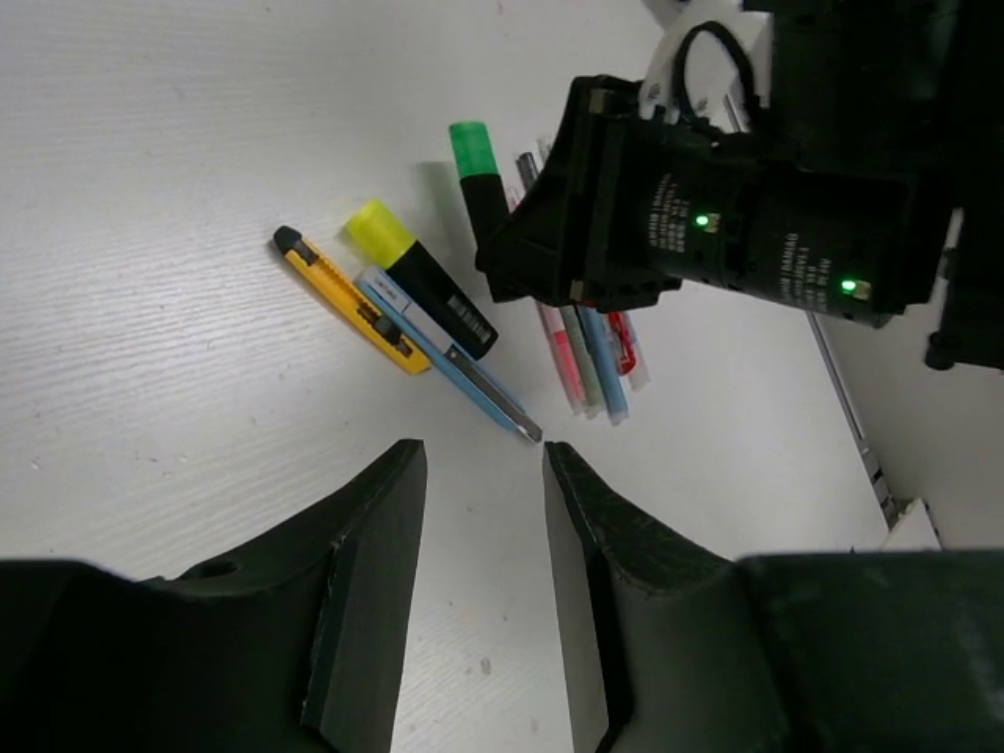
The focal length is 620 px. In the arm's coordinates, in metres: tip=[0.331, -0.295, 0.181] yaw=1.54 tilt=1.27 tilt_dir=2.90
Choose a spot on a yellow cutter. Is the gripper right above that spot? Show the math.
Yellow cutter: at (298, 250)
Going straight down, the gripper lands at: (284, 515)
Offset right in the image: about -0.012 m (measured parallel to the ground, though from here the point appears right of the landing spot)
Offset up in the image: about 0.126 m
Image right, in the arm's axes = (cos(yaw), sin(yaw)) = (cos(1.54), sin(1.54)) = (0.031, 1.000)
Image up, in the arm's axes = (-sin(yaw), cos(yaw)) = (-1.000, 0.031)
Move = offset right * image right + offset up * image up = -0.012 * (0.031, 1.000) + 0.126 * (-1.000, 0.031) = (-0.126, -0.008) m
New position = tip + move = (0.331, -0.295) + (-0.126, -0.008) = (0.205, -0.303) m
Distance to move = sqrt((-0.126)^2 + (-0.008)^2) = 0.126 m
Lined up (within 0.02 m)? 0.126 >= 0.02, so no
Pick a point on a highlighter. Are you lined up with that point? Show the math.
Highlighter: at (374, 228)
Going straight down, the gripper lands at: (284, 515)
Offset right in the image: about 0.024 m
Offset up in the image: about 0.149 m
Image right, in the arm's axes = (cos(yaw), sin(yaw)) = (cos(1.54), sin(1.54)) = (0.031, 1.000)
Image up, in the arm's axes = (-sin(yaw), cos(yaw)) = (-1.000, 0.031)
Move = offset right * image right + offset up * image up = 0.024 * (0.031, 1.000) + 0.149 * (-1.000, 0.031) = (-0.148, 0.029) m
New position = tip + move = (0.331, -0.295) + (-0.148, 0.029) = (0.183, -0.266) m
Distance to move = sqrt((-0.148)^2 + 0.029^2) = 0.151 m
Lined up (within 0.02 m)? 0.151 >= 0.02, so no
